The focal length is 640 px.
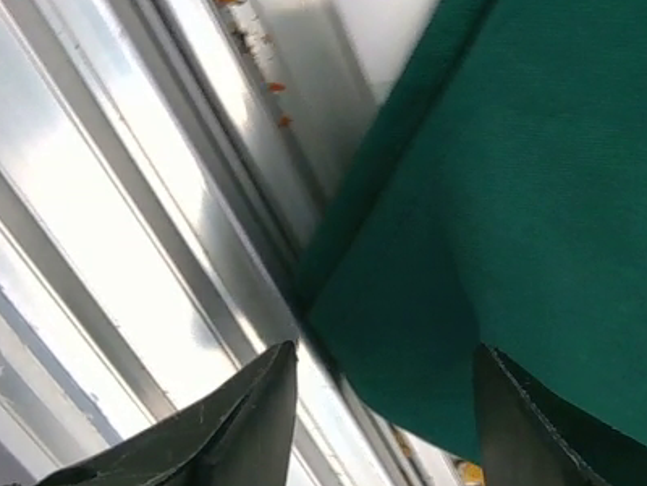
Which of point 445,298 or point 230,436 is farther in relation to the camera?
point 445,298

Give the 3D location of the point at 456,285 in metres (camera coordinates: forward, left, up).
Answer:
(0.146, -0.031, -0.010)

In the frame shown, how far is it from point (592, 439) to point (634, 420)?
0.088 meters

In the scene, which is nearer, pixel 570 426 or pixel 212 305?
pixel 570 426

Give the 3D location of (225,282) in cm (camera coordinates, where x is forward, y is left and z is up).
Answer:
(15.1, 2.2, -0.9)

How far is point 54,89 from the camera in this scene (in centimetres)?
13.6

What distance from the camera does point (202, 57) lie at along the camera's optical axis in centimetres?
13.1

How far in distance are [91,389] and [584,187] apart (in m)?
0.129

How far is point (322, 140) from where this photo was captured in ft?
0.446

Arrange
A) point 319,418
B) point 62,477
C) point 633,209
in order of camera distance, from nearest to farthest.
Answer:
point 62,477, point 633,209, point 319,418

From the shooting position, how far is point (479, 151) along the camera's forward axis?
5.22 inches

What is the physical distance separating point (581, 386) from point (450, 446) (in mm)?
38

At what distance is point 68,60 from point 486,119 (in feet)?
0.276

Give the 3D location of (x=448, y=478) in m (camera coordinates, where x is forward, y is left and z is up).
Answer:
(0.173, -0.035, -0.067)

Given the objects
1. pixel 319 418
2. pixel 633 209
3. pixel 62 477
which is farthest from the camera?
pixel 319 418

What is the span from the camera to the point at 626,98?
0.409ft

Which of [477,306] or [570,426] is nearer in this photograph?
[570,426]

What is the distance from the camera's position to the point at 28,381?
16.6cm

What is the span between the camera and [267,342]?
157 millimetres

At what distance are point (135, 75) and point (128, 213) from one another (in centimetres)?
3.0

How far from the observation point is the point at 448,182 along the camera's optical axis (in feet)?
0.446

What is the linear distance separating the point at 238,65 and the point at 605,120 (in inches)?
2.97

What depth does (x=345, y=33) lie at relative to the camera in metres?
0.127
